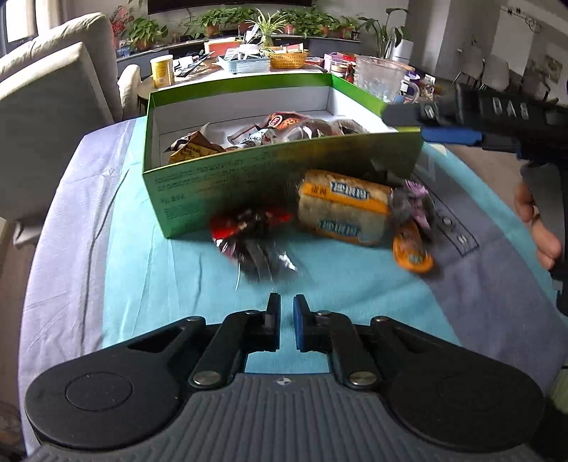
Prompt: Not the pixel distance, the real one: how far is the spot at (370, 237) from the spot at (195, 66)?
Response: About 1011 mm.

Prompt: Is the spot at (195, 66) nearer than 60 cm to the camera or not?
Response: Nope.

